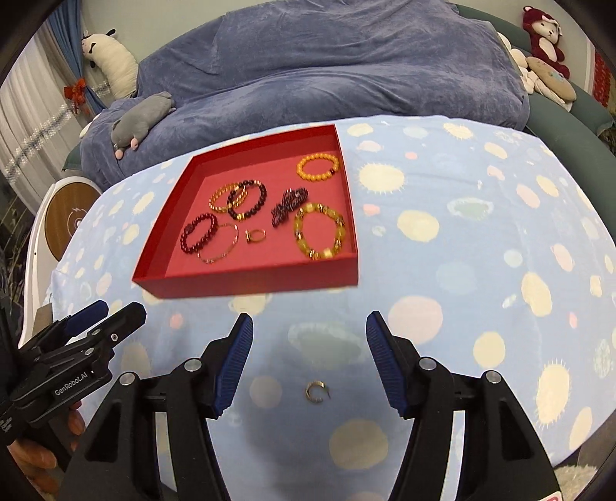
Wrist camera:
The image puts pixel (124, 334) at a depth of 4.7 inches.
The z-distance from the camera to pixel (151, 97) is 35.1 inches.
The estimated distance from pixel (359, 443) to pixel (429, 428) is 5.3 inches.
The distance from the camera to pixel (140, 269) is 8.9 inches.
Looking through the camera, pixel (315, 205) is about 10.9 inches away.
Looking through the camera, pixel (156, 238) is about 10.2 inches away.
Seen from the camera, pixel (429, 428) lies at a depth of 1.8 inches.
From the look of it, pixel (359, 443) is 5.5 inches from the camera.
